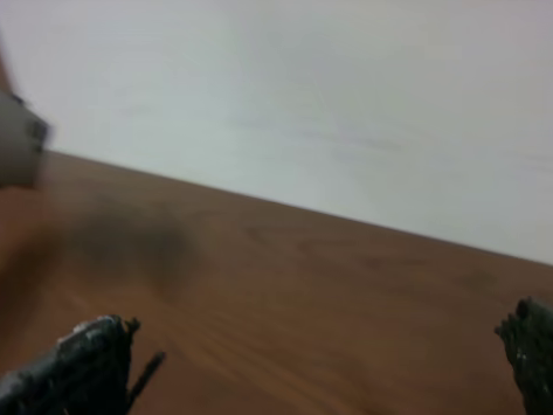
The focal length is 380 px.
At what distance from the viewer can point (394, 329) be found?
1.392ft

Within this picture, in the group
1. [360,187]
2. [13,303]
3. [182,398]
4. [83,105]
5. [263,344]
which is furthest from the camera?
[83,105]

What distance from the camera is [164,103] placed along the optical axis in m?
0.746

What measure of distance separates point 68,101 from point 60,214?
32.5cm

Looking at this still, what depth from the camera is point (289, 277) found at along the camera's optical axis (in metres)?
0.512

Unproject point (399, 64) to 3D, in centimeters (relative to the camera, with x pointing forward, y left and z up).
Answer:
(50.4, -16.8, 19.5)

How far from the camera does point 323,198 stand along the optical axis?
0.667 m

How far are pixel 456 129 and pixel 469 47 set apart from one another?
0.348 feet

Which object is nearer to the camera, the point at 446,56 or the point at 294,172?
the point at 446,56

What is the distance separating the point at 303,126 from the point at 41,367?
57.6 centimetres

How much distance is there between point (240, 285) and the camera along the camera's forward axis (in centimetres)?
50.4

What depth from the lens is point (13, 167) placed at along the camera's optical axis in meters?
0.369

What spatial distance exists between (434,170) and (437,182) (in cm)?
2.1

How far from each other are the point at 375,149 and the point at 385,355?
0.310 m

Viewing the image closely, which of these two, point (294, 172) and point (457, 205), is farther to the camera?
point (294, 172)

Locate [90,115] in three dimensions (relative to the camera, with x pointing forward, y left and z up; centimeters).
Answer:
(87.1, 40.9, 20.5)

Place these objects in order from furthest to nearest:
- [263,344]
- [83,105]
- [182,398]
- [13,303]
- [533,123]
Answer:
1. [83,105]
2. [13,303]
3. [533,123]
4. [263,344]
5. [182,398]

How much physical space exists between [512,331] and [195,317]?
0.418 m

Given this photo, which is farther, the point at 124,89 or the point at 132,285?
the point at 124,89

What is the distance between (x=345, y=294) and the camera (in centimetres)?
47.9

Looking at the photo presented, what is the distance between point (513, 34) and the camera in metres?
0.424

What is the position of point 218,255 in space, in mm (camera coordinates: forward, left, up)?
(565, 84, -70)

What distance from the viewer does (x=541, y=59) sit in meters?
0.420
